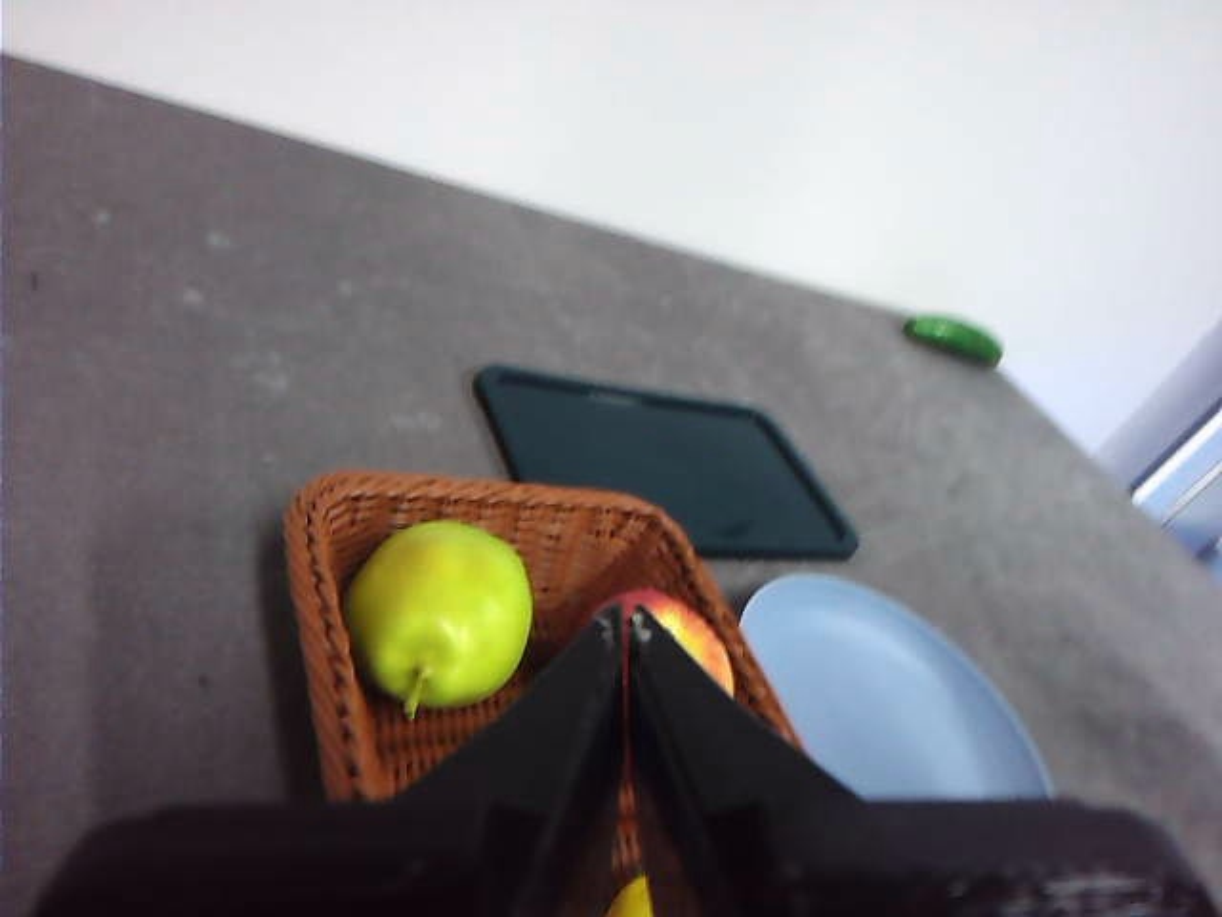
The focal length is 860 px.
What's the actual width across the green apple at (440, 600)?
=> 68 millimeters
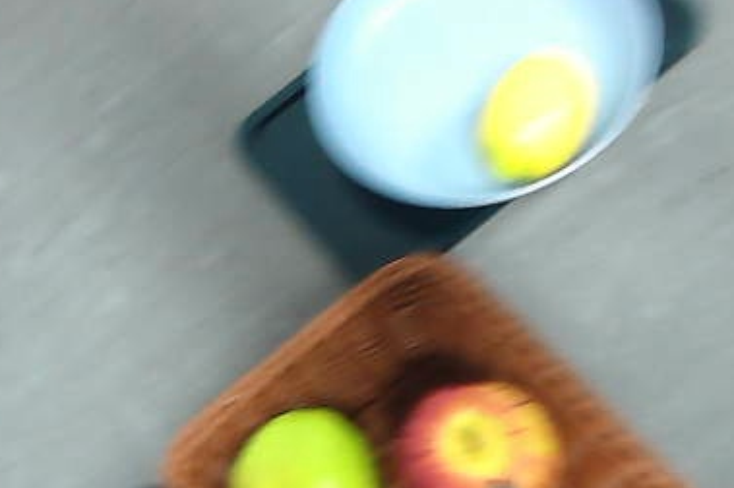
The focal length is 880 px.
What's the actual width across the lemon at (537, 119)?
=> 76 millimeters
